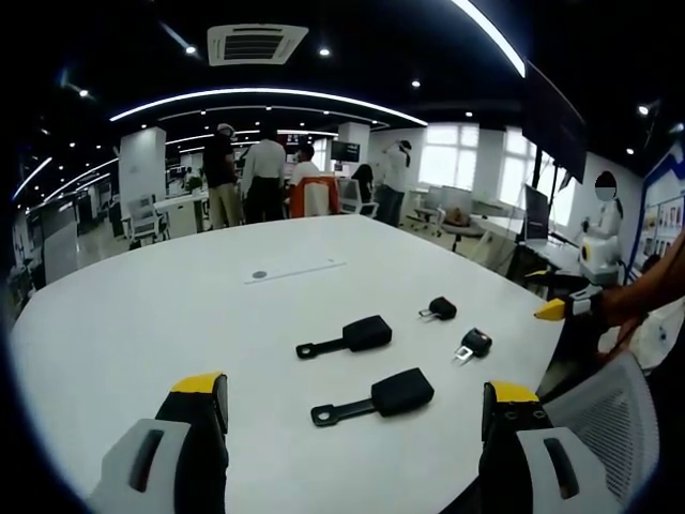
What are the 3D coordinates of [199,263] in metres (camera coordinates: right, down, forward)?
(-0.471, -0.037, 0.590)

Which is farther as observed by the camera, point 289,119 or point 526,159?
point 289,119

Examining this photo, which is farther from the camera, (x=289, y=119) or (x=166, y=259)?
(x=289, y=119)

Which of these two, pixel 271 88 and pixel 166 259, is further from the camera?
pixel 271 88

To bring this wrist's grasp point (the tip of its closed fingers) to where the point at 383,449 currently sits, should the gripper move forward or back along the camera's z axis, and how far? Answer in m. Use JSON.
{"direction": "forward", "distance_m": 0.094}

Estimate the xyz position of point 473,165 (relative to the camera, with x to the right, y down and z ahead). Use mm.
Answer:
(2641, -2406, 4036)

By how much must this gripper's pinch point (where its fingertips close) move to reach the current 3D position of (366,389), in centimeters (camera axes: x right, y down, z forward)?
(1.7, 10.1, 17.7)

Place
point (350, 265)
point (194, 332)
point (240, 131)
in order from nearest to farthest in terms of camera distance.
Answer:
1. point (194, 332)
2. point (350, 265)
3. point (240, 131)

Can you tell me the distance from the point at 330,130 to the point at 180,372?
7093 millimetres

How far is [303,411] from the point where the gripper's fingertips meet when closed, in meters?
0.188

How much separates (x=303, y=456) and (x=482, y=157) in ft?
17.534

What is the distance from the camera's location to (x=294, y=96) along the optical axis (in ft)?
12.109

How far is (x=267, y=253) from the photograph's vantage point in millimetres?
699

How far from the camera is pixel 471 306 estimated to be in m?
0.511

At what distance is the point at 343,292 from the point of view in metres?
0.524

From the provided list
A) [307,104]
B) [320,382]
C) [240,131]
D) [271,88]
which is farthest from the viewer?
[240,131]

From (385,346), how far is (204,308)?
0.373 meters

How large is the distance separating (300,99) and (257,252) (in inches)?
195.78

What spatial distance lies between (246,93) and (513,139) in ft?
18.082

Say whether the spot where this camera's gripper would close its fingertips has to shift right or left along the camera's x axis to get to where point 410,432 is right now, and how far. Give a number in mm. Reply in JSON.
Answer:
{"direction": "right", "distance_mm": 69}

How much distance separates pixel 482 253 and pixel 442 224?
29.40 inches

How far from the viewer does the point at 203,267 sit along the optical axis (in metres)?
0.574

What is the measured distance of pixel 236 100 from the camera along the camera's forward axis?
330.4cm

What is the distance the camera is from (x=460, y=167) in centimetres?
430.4

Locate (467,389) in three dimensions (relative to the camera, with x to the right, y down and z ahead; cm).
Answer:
(17.8, 17.6, 29.0)

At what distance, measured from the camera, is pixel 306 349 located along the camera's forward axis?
0.346 meters

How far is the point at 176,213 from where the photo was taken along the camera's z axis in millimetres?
2030
